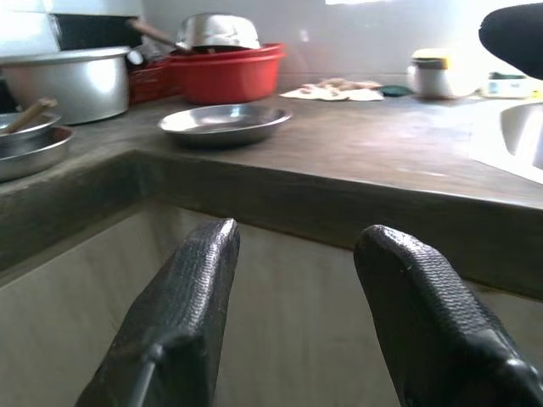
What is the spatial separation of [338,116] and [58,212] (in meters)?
0.442

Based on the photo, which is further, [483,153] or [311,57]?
[311,57]

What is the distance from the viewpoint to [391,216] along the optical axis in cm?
32.5

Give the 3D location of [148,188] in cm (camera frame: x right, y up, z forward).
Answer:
(-18.2, 2.1, 50.3)

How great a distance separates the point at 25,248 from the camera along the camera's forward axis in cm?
38.3

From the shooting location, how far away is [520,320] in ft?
1.060

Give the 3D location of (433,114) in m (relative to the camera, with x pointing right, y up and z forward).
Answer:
(0.266, 0.146, 0.571)

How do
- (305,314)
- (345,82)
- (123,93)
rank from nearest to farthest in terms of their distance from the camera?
(305,314), (123,93), (345,82)

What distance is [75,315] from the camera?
17.89 inches

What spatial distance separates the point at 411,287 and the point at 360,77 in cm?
87.2

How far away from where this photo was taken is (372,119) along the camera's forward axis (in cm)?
56.2

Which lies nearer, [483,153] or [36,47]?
[483,153]

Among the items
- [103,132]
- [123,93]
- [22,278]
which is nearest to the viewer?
[22,278]

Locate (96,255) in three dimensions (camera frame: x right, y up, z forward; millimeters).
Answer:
(-238, -71, 464)

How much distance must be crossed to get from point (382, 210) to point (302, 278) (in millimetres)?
168

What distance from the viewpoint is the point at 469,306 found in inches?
2.41

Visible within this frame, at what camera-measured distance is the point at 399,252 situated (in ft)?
0.253

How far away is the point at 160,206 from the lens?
1.680 ft

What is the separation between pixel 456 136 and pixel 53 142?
518 millimetres

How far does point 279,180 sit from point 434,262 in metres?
0.307

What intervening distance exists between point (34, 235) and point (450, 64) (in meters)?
0.722

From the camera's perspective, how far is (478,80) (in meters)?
0.681

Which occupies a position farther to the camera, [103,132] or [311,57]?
[311,57]
